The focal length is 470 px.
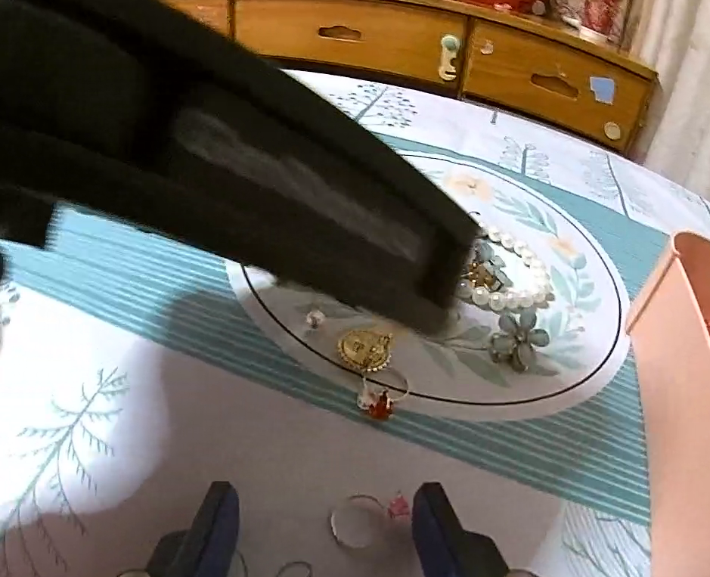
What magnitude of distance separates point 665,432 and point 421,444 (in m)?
0.09

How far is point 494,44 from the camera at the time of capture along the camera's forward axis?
0.74 m

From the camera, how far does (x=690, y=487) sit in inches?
4.28

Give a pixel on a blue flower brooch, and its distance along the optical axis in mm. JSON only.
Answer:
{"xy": [521, 336], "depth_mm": 180}

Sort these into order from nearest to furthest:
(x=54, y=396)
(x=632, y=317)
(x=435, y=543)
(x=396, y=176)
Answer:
(x=396, y=176) < (x=435, y=543) < (x=54, y=396) < (x=632, y=317)

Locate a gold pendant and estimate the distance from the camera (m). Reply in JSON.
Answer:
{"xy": [366, 348], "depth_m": 0.167}

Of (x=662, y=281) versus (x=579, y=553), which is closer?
(x=579, y=553)

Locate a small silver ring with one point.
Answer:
[355,522]

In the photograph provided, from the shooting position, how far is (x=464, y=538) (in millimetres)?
80

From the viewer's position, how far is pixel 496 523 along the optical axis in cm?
12.2

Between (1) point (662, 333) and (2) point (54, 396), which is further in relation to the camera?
(1) point (662, 333)

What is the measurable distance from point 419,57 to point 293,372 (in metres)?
0.82

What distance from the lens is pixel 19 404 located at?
0.439 ft

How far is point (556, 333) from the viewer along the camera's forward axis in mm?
188

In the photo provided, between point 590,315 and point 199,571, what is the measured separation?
0.642 ft

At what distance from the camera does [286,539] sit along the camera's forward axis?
0.371ft

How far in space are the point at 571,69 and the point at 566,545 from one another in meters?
0.83

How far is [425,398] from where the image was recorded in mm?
155

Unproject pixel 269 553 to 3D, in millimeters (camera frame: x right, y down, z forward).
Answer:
(-23, 72, 109)

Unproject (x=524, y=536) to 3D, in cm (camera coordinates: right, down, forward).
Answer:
(5.3, 7.3, 11.9)

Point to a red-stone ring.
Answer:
(381, 401)
